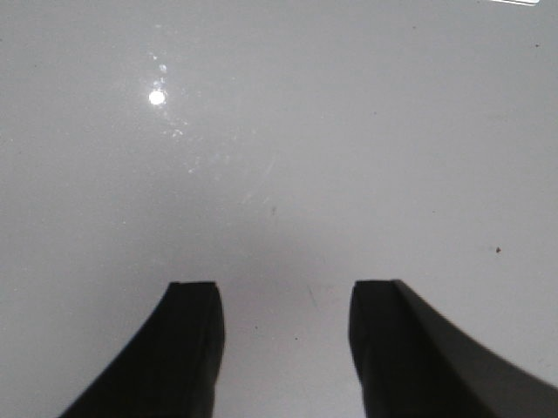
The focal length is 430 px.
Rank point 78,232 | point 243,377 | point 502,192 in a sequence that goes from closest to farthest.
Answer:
1. point 243,377
2. point 78,232
3. point 502,192

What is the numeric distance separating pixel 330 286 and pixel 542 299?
0.450ft

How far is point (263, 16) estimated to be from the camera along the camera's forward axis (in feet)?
1.10

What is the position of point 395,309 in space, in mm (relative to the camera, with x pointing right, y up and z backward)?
(27, -25, -97)

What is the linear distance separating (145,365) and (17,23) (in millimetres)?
335

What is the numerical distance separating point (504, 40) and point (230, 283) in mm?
284

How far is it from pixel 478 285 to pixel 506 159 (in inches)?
3.75

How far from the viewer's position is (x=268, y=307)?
266 mm

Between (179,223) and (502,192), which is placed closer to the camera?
(179,223)

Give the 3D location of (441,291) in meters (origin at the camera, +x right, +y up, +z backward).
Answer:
(0.106, -0.059, -0.276)

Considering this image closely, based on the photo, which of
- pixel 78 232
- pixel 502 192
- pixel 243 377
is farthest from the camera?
pixel 502 192

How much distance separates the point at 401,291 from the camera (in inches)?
4.04

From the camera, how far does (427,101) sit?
32.0 cm

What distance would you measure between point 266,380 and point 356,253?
0.10 meters

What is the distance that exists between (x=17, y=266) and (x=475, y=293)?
28.7cm

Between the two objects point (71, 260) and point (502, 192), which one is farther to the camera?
point (502, 192)

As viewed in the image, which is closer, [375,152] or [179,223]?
[179,223]

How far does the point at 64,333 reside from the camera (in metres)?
0.26

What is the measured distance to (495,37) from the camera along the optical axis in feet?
1.12

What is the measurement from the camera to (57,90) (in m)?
0.30

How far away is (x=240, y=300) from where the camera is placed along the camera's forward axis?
26.7cm

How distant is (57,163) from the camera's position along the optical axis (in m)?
0.29

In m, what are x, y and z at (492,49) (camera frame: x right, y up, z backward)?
(0.169, 0.117, -0.339)
